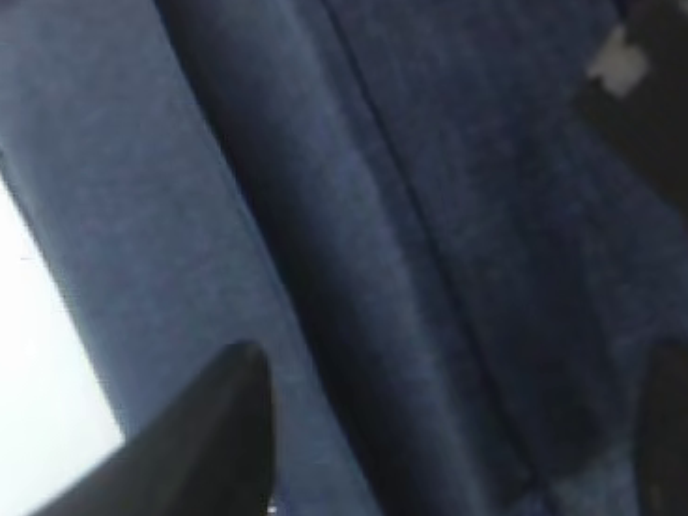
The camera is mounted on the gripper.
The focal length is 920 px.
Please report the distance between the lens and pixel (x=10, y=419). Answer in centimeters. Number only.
29.4
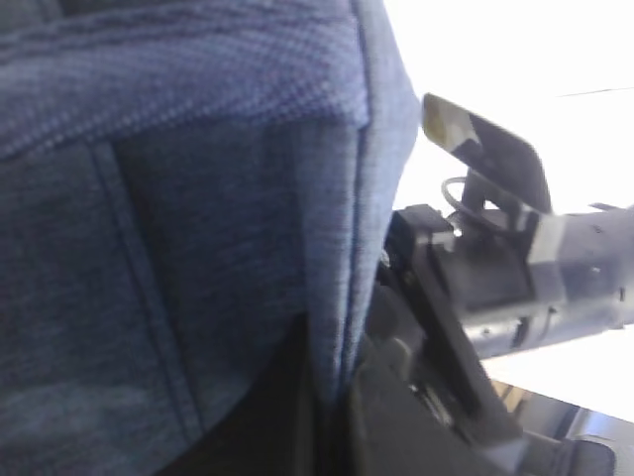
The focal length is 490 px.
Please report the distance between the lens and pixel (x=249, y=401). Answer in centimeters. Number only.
8.0
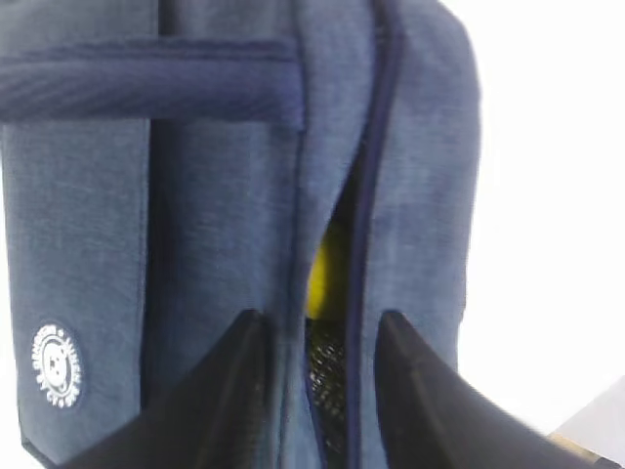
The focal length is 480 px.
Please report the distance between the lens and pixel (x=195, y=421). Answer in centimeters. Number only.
7.2
